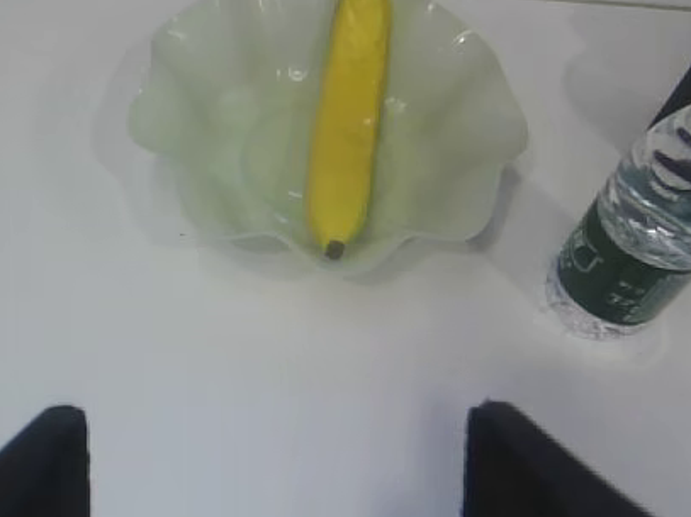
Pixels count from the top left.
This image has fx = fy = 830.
How big is the sideways gap from the hand to the plate at column 209, row 119, and which way?
From here, 3.7 cm to the left.

How much more must the gripper move forward for its fingers to be level with the plate at column 209, row 119?
Looks like 39.6 cm.

Along the tool's pointing axis, how far past the tip is the bottle at column 659, row 205?
Roughly 24.9 cm.

Would the gripper have to move left or right to meet the bottle at column 659, row 205?
Right, judging by the image.

